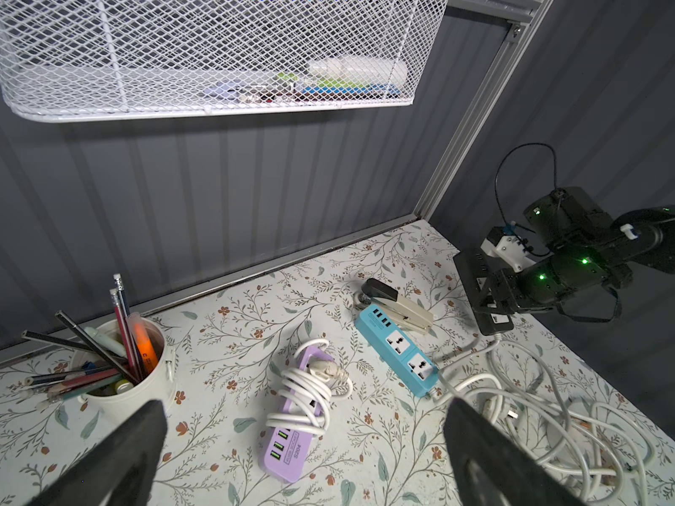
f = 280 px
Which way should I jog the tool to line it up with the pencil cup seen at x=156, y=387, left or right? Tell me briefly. Left, that's it.
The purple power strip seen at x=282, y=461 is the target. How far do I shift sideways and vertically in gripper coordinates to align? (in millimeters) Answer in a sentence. Move the gripper 25 millimeters left and 271 millimeters down.
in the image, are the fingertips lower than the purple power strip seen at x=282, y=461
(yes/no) No.
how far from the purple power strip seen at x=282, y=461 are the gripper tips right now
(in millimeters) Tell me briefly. About 303 millimeters straight-line.
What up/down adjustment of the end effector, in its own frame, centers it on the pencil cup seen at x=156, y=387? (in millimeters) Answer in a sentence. For the arm to point straight at the pencil cup seen at x=156, y=387, its up/down shift in gripper coordinates is 197 millimeters down.
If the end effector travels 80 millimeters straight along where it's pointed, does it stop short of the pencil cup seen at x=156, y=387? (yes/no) Yes
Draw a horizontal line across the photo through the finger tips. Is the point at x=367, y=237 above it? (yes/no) Yes.
